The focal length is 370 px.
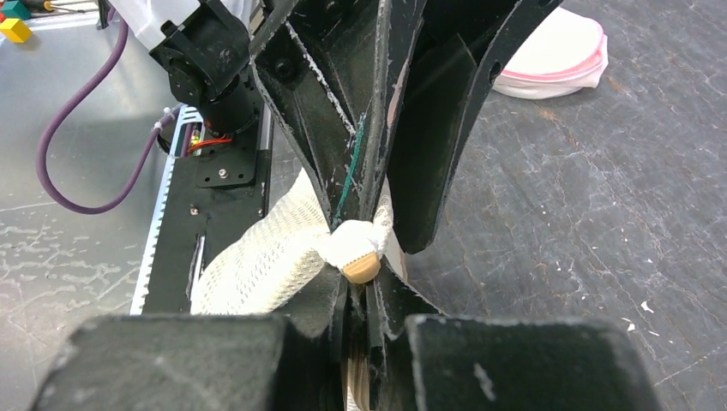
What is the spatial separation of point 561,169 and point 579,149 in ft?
0.120

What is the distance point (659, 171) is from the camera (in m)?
0.390

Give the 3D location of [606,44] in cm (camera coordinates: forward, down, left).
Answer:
(48.6, -21.5, -32.4)

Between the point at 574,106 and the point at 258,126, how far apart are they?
384 mm

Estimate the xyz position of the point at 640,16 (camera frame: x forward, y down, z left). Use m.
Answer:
(0.506, -0.262, -0.384)

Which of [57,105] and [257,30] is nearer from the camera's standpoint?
[257,30]

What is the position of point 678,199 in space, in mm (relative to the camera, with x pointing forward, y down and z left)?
(373, -8, -322)

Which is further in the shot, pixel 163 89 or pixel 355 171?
pixel 163 89

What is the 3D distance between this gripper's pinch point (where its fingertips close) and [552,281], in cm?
27.1

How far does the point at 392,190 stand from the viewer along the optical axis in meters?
0.153

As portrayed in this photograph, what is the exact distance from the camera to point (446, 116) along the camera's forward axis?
0.471 ft

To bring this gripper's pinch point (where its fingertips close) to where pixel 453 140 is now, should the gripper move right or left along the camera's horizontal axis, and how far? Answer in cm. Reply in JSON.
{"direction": "right", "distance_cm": 3.7}

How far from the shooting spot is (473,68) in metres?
0.140

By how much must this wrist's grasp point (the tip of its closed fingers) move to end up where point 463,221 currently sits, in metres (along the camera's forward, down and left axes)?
(0.233, -0.002, -0.106)

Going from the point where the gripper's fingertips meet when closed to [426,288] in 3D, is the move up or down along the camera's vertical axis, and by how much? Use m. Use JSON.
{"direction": "down", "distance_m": 0.061}

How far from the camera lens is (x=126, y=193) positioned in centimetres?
43.2

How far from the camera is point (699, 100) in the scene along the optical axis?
42.9cm

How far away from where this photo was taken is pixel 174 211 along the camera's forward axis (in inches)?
16.36

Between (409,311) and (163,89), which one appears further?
(163,89)

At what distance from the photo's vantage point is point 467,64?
14.1 centimetres

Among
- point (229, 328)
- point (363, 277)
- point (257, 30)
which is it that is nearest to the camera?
point (229, 328)

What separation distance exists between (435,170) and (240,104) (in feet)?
1.139

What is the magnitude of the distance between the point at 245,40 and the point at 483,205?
0.298 m

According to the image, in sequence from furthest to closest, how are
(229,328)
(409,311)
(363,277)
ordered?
(363,277) → (409,311) → (229,328)

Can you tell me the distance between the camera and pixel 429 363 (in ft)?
0.103

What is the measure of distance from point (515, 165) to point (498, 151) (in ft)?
0.081

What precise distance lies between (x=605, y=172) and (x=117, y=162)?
1.881ft
